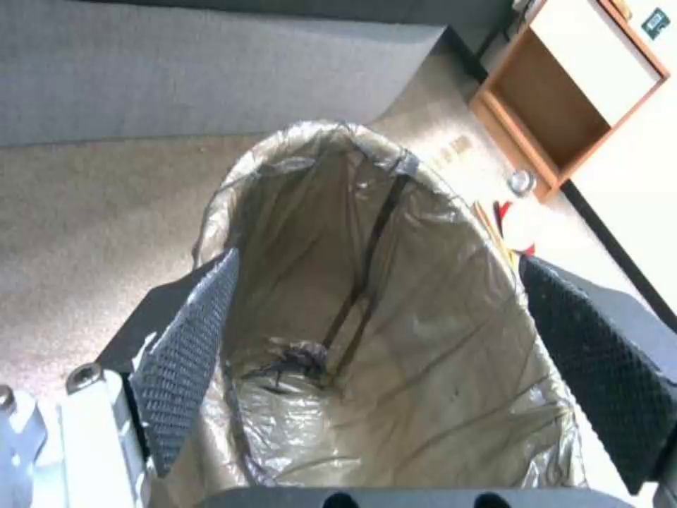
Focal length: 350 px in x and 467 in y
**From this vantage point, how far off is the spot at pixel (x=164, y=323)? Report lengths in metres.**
Approximately 0.081 m.

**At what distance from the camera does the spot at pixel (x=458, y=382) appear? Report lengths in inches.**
It's 11.0 in away.

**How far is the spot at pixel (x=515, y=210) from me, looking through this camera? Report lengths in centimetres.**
It's roughly 88.2 cm from the lens.

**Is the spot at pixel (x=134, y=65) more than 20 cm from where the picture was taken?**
Yes.

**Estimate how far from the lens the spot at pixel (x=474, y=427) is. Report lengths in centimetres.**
Maybe 26.6 cm.

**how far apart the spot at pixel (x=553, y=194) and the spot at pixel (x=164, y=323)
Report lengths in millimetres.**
Roughly 1327 mm in a straight line.

